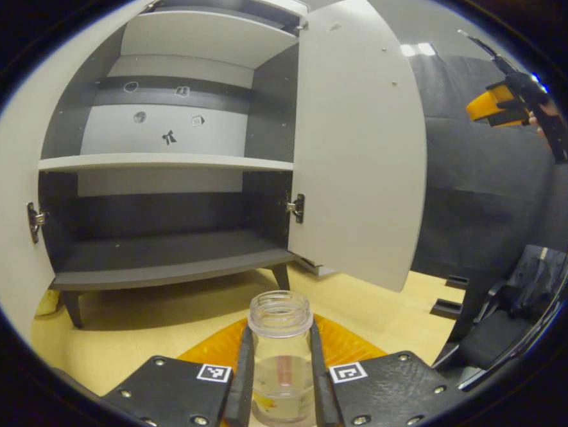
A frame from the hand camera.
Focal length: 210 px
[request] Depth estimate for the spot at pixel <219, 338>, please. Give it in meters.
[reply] Approximately 0.101m
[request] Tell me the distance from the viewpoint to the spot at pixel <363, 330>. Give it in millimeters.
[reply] Approximately 312mm
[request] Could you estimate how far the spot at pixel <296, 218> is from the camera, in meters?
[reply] Approximately 0.414m
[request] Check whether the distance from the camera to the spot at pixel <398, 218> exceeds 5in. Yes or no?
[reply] Yes
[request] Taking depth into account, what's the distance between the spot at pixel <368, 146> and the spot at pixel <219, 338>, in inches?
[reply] Approximately 12.7in
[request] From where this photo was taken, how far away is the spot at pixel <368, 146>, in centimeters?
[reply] Approximately 28.3cm
